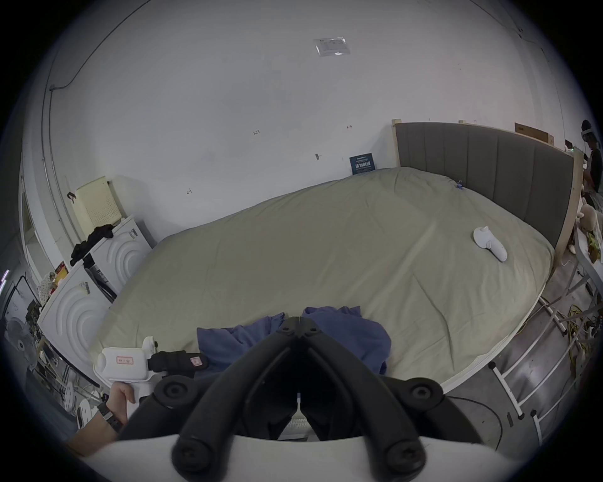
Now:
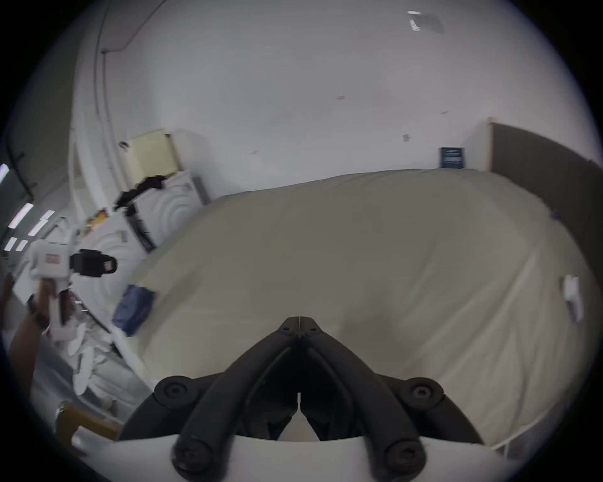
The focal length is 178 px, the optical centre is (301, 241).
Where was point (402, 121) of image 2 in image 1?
[313, 142]
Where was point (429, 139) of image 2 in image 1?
[339, 153]
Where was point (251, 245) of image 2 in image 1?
[198, 274]
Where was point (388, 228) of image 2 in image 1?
[300, 237]
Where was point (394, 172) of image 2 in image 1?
[310, 188]
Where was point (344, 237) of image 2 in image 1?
[266, 252]
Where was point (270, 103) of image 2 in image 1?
[197, 144]
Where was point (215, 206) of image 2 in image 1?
[161, 247]
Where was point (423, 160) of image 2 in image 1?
[337, 172]
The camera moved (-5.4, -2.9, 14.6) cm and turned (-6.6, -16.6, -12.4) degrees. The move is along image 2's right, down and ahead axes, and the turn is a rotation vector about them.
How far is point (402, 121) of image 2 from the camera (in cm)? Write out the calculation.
Same point in image 1: (313, 142)
Lens distortion: too large to triangulate
Depth ≈ 75.2 cm
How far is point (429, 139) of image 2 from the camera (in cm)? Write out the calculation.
Same point in image 1: (339, 153)
Lens distortion: too large to triangulate
Depth ≈ 75.2 cm
